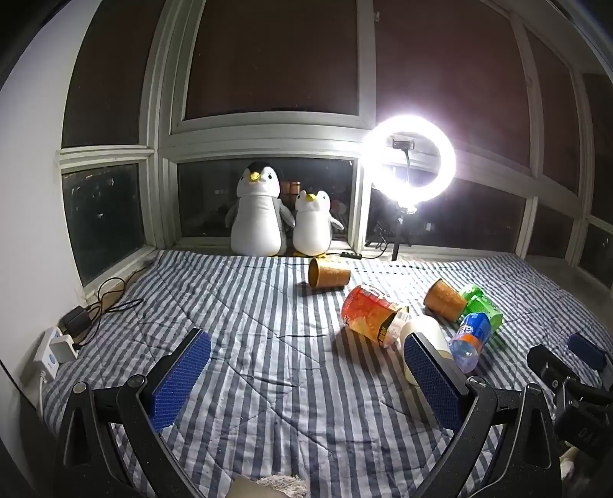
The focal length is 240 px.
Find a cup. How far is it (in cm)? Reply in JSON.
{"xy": [326, 274], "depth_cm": 52.9}
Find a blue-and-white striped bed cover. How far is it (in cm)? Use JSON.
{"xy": [292, 395], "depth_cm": 28.3}
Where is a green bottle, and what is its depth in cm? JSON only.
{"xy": [479, 303], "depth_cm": 39.9}
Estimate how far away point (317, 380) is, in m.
0.308
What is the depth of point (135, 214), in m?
0.666
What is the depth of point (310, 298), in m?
0.516
